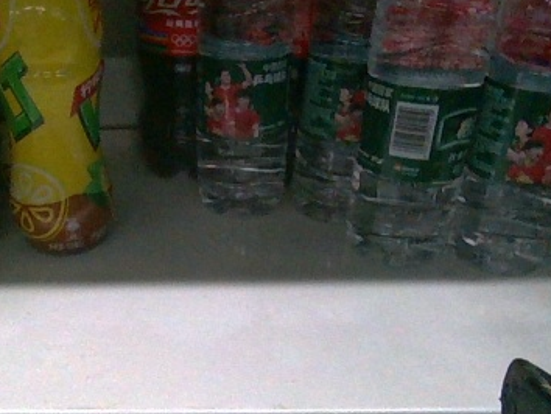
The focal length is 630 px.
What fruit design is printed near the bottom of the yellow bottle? A sliced lemon design is printed near the bottom of the yellow bottle.
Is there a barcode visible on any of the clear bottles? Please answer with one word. Yes
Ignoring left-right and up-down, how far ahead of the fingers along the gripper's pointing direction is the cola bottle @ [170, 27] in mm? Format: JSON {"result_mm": 396}
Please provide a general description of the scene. Several bottled drinks stand on a pale shelf. A yellow bottle is on the left, a dark drink with a red label is behind it to the right, and clear bottles with green labels fill the right side. A dark object is partly visible in the lower right corner.
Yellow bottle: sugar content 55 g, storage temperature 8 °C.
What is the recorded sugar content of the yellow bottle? The recorded sugar content of the yellow bottle is 55 g.
